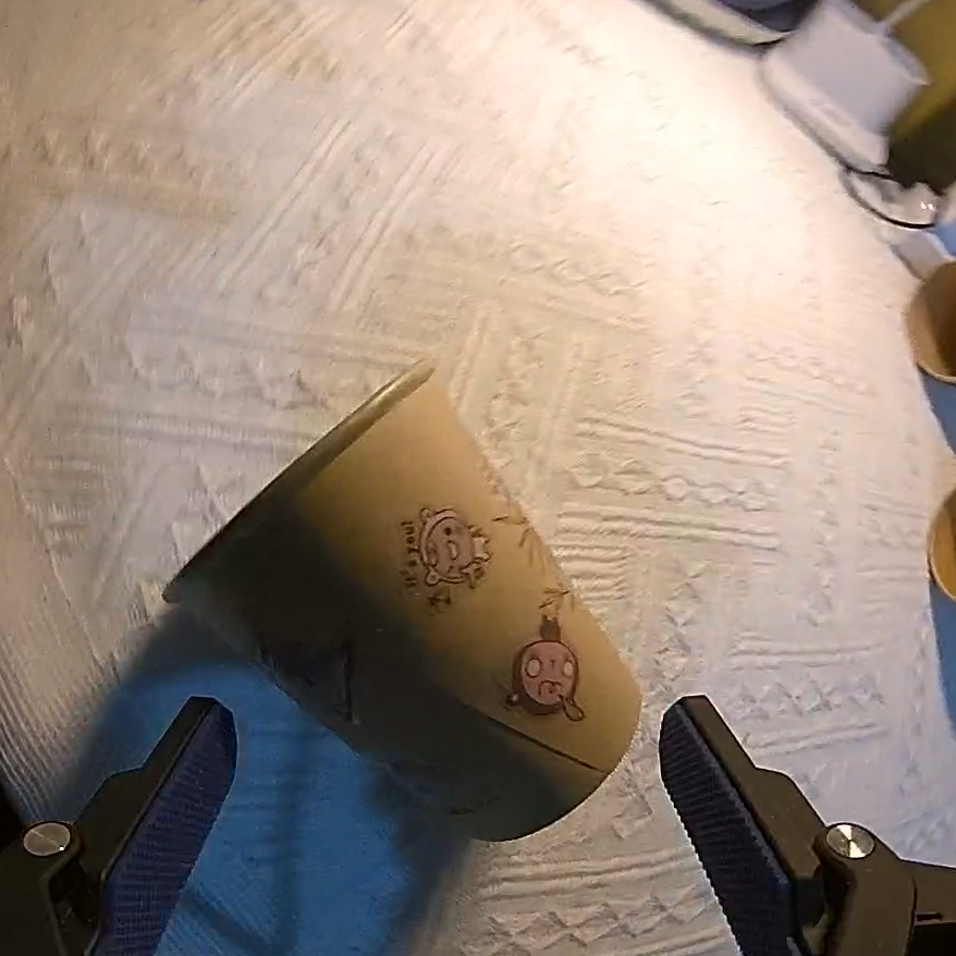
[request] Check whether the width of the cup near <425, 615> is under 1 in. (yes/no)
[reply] no
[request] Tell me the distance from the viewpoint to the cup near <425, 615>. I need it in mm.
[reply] About 110 mm.
